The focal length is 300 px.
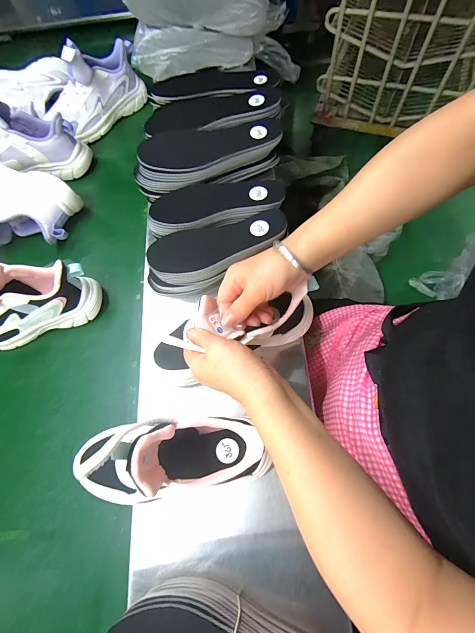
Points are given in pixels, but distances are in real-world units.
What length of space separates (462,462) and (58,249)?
637 millimetres

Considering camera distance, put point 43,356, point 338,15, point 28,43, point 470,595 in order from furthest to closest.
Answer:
1. point 338,15
2. point 28,43
3. point 43,356
4. point 470,595

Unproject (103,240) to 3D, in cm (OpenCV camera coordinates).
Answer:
(-25.1, -14.3, 55.4)

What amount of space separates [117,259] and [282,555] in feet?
1.66

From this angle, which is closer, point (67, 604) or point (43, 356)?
point (67, 604)

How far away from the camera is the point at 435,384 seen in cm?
21.0

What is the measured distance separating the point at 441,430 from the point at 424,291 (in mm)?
1251

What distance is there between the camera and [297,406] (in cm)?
25.9

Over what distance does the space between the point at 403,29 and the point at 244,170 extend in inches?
45.47

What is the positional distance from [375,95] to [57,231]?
1478mm

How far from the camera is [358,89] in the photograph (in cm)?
132.7

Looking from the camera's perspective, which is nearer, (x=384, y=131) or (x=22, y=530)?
(x=22, y=530)

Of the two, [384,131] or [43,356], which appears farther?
[384,131]

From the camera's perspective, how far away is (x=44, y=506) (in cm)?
39.3

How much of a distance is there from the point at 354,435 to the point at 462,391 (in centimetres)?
16.0

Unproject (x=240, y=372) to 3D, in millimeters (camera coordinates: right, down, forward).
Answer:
(3, 50, 267)

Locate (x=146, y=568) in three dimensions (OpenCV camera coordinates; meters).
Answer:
(-0.104, 0.287, 0.338)

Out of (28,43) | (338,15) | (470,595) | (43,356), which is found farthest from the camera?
(338,15)

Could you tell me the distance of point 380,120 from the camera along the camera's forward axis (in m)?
1.39

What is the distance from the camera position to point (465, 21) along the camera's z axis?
1046 mm

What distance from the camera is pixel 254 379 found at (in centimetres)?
26.3

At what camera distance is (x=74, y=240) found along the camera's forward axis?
56.3cm

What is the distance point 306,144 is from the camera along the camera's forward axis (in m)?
1.69
